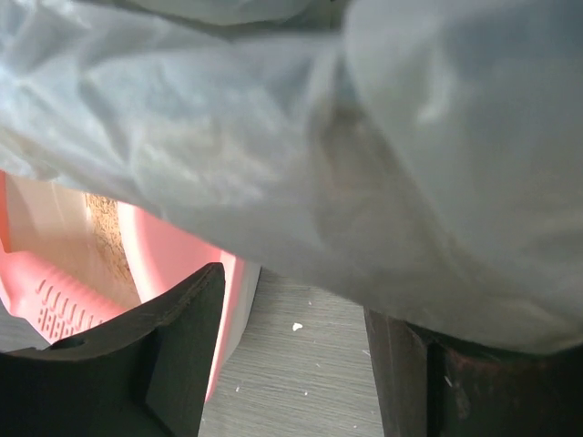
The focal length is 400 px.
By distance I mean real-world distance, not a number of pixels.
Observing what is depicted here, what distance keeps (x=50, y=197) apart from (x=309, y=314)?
301 millimetres

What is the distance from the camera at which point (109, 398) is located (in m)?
0.060

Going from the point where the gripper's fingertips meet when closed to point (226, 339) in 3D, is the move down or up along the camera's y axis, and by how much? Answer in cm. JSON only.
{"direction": "down", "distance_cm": 7.0}

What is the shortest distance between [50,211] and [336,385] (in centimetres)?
34.1

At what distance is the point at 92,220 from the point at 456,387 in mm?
461

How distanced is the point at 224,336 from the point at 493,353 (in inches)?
9.51

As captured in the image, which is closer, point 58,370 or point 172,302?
point 58,370

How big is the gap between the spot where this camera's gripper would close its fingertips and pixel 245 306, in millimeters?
182

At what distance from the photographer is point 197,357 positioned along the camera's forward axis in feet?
0.362

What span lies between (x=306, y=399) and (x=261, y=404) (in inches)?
2.10

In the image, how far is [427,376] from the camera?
7.4 centimetres

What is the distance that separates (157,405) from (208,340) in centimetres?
4.3

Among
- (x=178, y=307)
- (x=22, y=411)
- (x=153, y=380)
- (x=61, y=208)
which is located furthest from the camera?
(x=61, y=208)

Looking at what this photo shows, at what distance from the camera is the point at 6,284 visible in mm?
376

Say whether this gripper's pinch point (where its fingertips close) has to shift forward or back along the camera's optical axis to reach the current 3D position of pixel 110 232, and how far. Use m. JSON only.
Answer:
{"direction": "forward", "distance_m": 0.283}

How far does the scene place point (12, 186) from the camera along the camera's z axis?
0.383 meters

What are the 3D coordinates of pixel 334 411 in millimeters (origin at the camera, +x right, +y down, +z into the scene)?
(38, 168, 338)

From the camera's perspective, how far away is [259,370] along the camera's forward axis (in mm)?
373

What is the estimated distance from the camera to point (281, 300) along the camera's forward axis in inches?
13.61

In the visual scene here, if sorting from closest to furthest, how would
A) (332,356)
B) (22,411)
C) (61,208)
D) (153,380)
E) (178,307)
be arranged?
1. (22,411)
2. (153,380)
3. (178,307)
4. (332,356)
5. (61,208)

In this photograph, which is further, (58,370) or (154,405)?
(154,405)

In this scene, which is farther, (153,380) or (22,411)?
(153,380)

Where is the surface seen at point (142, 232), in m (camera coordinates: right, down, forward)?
(-0.079, 0.008, 0.211)

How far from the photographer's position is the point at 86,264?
44.9 cm

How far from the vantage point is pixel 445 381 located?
0.066m

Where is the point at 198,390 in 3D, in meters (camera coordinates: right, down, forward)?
(-0.026, 0.049, 0.111)

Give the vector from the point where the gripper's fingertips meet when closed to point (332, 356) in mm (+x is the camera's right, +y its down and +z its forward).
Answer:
(34, 97, 181)
